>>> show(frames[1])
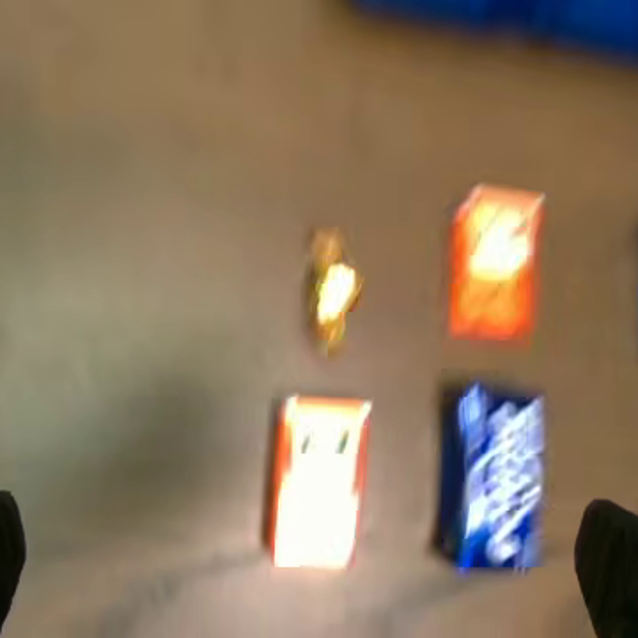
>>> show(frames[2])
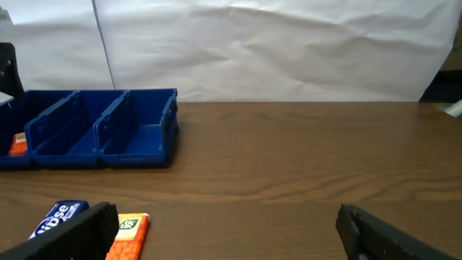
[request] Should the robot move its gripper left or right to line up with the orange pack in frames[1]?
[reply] right
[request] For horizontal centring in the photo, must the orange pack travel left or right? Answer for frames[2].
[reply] right
